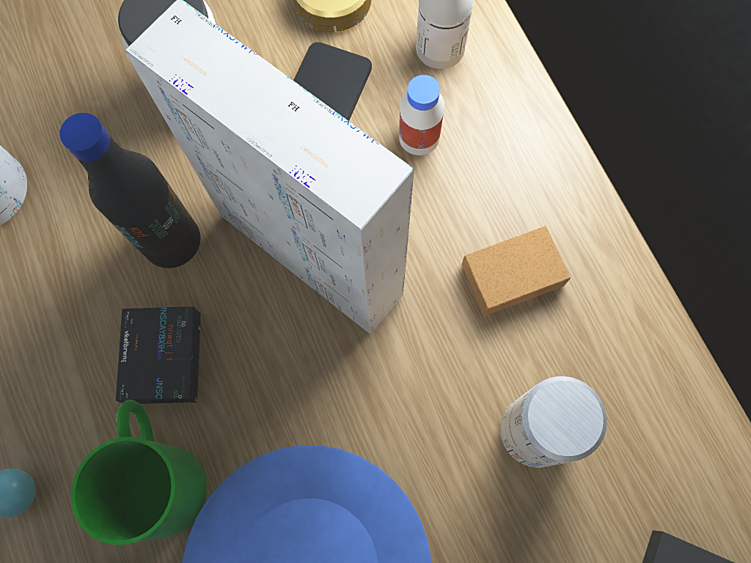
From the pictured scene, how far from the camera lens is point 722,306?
1132 millimetres

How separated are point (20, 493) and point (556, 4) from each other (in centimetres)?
107.1

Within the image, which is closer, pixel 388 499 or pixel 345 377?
pixel 388 499

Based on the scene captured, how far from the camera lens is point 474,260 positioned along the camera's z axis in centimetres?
70.7

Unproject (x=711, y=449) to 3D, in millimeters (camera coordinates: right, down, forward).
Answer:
(310, 155, 685)

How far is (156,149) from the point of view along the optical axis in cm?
77.8

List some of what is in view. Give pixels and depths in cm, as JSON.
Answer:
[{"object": "bottle", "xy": [132, 193], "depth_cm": 59.2}, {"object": "box", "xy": [515, 270], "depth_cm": 70.4}]

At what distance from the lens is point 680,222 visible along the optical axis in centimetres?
114.8

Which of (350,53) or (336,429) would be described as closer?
(336,429)

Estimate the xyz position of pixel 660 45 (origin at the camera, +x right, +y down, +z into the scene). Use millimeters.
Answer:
(389, -323, 1012)

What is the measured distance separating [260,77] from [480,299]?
330 millimetres

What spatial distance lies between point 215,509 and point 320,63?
1.522ft

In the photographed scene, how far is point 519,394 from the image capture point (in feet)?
2.301

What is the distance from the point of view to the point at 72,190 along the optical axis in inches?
30.15

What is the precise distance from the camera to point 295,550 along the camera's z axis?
0.661 m

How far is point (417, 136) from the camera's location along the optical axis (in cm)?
73.2

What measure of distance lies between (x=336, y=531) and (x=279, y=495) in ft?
0.199

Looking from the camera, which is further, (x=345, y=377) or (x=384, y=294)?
(x=345, y=377)
